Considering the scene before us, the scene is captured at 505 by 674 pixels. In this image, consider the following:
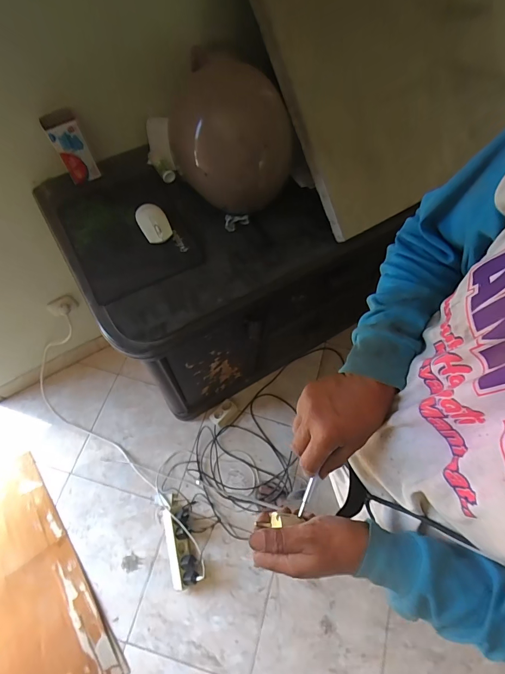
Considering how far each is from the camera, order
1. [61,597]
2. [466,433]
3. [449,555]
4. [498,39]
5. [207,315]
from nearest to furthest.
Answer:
1. [466,433]
2. [449,555]
3. [207,315]
4. [498,39]
5. [61,597]

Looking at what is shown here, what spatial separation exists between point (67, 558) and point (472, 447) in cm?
136.4

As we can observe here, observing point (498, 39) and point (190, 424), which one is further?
point (190, 424)

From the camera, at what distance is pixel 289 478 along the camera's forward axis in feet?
4.270

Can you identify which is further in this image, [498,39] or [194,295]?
[498,39]

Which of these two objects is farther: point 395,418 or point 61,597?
point 61,597

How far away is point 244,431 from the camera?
1387mm

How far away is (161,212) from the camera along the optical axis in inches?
29.14

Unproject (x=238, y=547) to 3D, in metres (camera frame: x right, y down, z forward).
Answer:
(-0.049, 0.745, 1.230)

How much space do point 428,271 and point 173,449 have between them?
1181mm

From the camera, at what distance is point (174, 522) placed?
1199 millimetres

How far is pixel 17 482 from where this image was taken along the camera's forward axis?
131.1 cm

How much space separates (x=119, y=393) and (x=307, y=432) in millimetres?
1248

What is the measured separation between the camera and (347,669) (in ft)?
3.616

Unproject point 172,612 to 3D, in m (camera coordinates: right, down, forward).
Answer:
(-0.263, 0.903, 1.143)

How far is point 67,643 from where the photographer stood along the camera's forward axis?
1.081 m

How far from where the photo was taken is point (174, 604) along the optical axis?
1151 mm

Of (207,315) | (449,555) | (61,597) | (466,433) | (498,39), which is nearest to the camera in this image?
(466,433)

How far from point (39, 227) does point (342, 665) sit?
1641 millimetres

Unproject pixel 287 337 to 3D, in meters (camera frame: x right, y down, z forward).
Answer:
(0.127, 0.001, 1.276)

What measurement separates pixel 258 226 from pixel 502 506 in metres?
0.662

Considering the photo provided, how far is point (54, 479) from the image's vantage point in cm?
130.2

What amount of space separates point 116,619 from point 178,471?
474 mm
